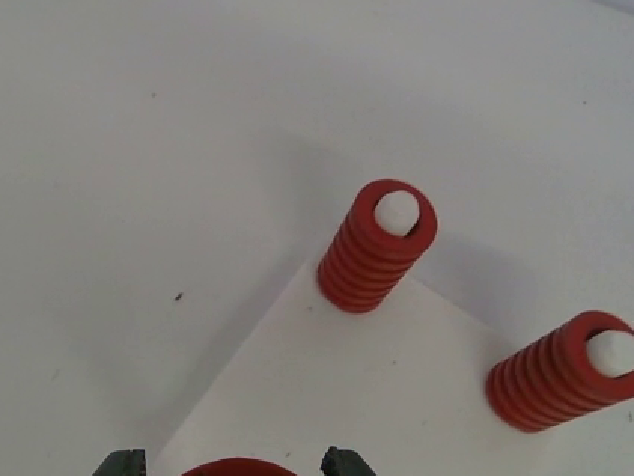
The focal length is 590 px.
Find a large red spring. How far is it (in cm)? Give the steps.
Location: (368, 258)
Edge pixels: (345, 221), (406, 272)
Size in pixels = √((406 − 345)² + (272 − 221)²) = 80 px
Physical size ≈ 2.8 cm
Distance from the camera = focal length × physical size / size in pixels = 590 × 2.8 / 80 = 20.6 cm
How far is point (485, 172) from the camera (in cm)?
29.8
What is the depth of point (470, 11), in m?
0.35
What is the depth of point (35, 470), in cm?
21.1
